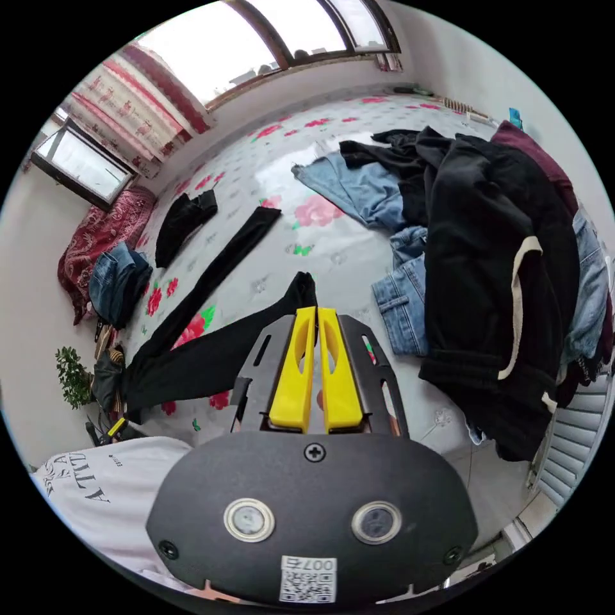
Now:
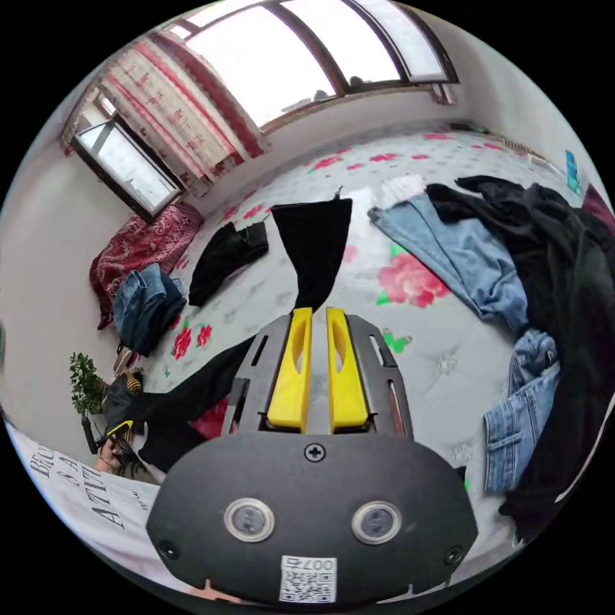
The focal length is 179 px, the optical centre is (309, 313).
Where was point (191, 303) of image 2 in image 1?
[158, 266]
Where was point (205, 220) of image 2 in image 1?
[158, 198]
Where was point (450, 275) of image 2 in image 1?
[346, 203]
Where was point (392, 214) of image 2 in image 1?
[311, 169]
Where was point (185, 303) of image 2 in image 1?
[152, 270]
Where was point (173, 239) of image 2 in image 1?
[131, 221]
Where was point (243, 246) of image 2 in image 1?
[197, 210]
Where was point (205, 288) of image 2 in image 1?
[168, 253]
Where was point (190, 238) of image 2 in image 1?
[147, 218]
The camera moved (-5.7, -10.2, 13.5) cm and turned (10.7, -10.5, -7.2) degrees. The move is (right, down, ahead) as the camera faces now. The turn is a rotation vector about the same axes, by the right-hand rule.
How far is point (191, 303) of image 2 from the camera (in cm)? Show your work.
Match in image 1: (158, 266)
Lens distortion: too large to triangulate
Depth by eye ~ 54.2 cm
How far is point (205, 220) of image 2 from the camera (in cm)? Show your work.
Match in image 1: (158, 198)
Lens distortion: too large to triangulate
Depth by eye ~ 131.4 cm
